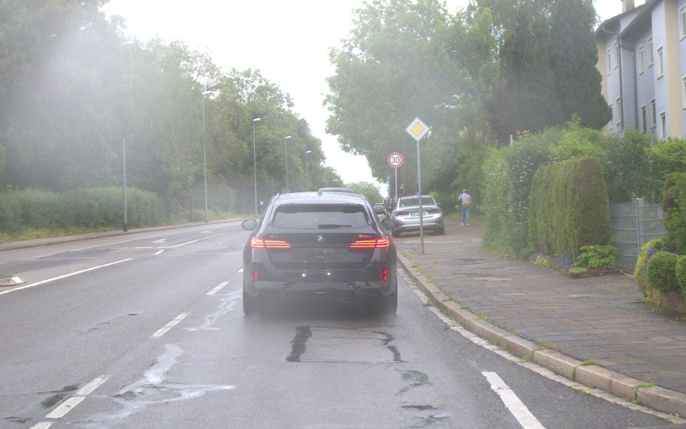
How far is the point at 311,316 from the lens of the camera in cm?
1508

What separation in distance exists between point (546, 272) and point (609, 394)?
12.1m

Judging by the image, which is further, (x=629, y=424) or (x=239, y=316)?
(x=239, y=316)

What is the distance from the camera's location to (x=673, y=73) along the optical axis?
53.9 m

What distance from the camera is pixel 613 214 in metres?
20.9

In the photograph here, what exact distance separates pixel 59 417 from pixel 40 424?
355 millimetres

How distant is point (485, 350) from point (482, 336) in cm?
130

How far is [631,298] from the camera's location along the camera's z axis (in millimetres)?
16649

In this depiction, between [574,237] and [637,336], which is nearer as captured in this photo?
[637,336]

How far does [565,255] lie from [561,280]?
139 inches

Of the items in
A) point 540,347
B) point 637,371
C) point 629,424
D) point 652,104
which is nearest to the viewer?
point 629,424

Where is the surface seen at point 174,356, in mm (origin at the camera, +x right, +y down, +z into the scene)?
(-1563, 1311, 12339)

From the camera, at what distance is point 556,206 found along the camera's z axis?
942 inches

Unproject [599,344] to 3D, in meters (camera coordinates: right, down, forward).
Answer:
(2.37, 1.19, 12.31)

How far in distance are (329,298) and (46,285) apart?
886cm

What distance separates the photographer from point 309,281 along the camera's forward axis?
14.9 meters

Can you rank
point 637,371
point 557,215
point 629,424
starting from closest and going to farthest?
point 629,424 < point 637,371 < point 557,215

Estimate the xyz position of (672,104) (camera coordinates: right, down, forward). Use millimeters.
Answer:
(13290, -4411, 53669)

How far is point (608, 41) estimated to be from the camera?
6642cm

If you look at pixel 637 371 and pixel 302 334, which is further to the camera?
pixel 302 334

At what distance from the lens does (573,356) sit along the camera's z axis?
37.7 ft

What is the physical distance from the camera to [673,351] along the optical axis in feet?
38.0

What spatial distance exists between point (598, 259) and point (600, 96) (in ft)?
114
